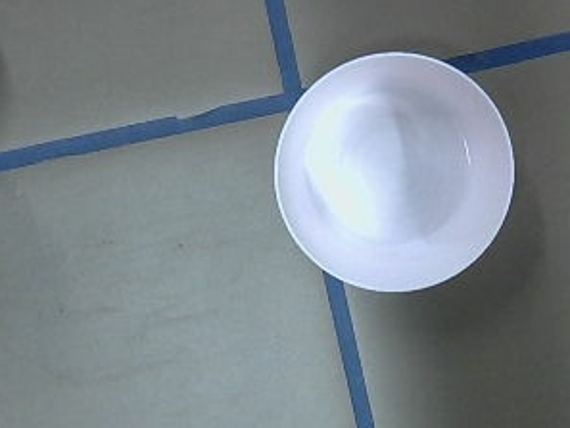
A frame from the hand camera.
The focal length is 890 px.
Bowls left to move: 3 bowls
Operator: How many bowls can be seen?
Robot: There is one bowl.
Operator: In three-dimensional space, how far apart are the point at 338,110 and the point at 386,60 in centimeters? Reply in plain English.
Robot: I'd say 4.6 centimetres.
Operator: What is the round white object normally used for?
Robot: holding food
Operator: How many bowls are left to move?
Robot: 3 bowls
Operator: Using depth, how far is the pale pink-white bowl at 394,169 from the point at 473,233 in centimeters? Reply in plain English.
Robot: Approximately 5.8 centimetres.
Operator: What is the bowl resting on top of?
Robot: a taped grey-brown surface
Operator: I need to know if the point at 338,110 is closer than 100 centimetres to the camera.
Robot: yes
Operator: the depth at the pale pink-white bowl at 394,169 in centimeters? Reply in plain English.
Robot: Looks like 48.2 centimetres.
